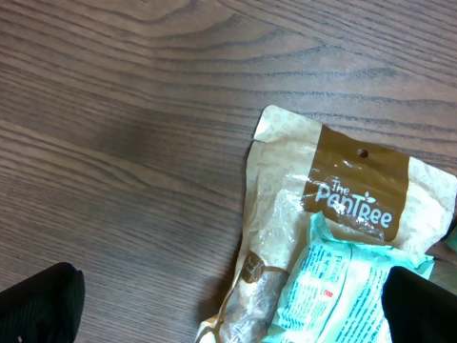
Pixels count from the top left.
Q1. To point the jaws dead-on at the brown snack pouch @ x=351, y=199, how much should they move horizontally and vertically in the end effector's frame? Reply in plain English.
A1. It's 84 mm to the right and 35 mm down.

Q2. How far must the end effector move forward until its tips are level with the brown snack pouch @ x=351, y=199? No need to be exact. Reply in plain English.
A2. Close to 108 mm.

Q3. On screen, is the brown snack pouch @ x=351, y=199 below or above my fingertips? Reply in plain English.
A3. The brown snack pouch @ x=351, y=199 appears above the fingertips in the image.

